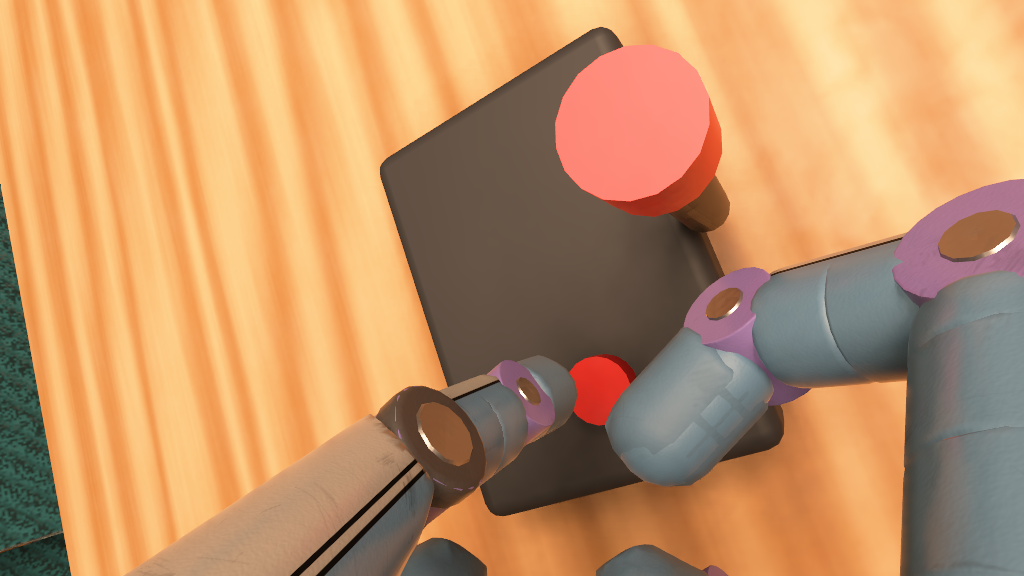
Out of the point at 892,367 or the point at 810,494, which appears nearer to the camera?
the point at 892,367

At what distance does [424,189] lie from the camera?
263 mm

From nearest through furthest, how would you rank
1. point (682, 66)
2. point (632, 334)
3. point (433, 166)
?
point (682, 66) < point (632, 334) < point (433, 166)

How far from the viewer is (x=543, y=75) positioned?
0.777 feet

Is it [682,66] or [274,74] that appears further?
[274,74]

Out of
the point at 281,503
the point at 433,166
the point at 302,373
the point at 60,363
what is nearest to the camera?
the point at 281,503

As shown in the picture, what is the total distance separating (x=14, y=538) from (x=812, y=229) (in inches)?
30.06

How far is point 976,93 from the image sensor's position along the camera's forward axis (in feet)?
0.670

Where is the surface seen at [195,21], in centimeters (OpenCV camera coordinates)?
(-22.7, -19.1, 40.2)

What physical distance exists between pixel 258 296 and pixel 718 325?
0.334 meters

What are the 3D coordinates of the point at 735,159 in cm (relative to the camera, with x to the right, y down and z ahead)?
(9.6, -5.5, 24.0)

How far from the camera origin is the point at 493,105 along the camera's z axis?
0.811ft

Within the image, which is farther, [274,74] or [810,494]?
[274,74]

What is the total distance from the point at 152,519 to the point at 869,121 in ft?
1.670

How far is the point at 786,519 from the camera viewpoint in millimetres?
229

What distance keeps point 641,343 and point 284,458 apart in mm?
254

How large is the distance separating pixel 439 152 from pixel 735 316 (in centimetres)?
18.6

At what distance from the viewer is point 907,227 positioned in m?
0.213

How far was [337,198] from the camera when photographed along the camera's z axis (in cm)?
33.9

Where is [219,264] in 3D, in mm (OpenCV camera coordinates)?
(-202, -16, 386)

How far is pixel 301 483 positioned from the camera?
0.074m

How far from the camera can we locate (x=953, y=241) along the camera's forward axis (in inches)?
2.97

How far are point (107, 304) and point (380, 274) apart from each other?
0.898 ft
